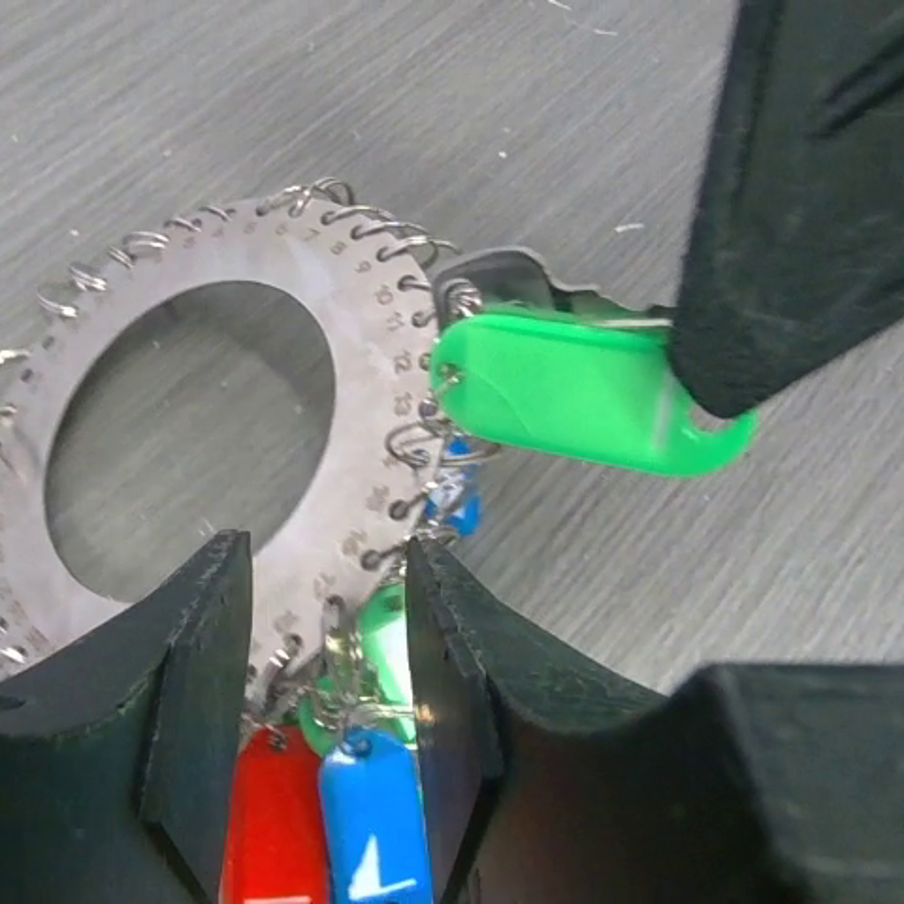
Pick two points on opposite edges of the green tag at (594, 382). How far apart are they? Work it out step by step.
Physical size ≈ 2.1 cm
Endpoints: (580, 458), (607, 321)
Apparent size = √((607 − 580)² + (458 − 321)²) = 140 px
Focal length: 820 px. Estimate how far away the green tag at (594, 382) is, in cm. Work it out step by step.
Depth = focal length × physical size / apparent size = 820 × 2.1 / 140 = 12.3 cm
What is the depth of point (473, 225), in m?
0.268
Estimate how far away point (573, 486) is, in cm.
22.8
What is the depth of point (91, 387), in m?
0.240
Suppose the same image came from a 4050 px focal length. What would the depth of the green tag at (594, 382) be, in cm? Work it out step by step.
Depth = focal length × physical size / apparent size = 4050 × 2.1 / 140 = 60.8 cm
